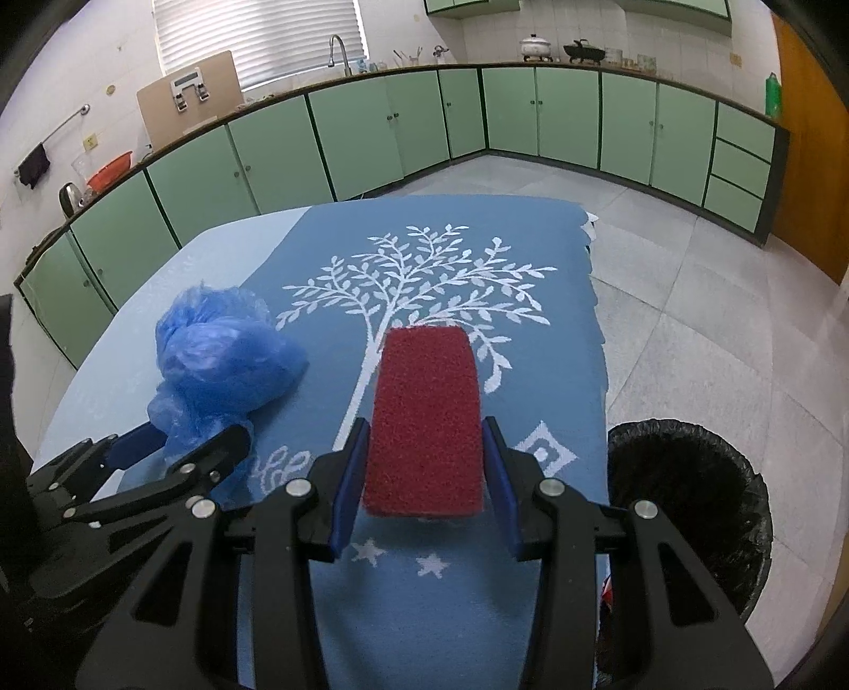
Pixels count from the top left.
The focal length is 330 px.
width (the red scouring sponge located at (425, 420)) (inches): 1.6
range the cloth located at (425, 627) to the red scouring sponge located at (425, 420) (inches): 3.2
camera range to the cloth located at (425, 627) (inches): 3.4
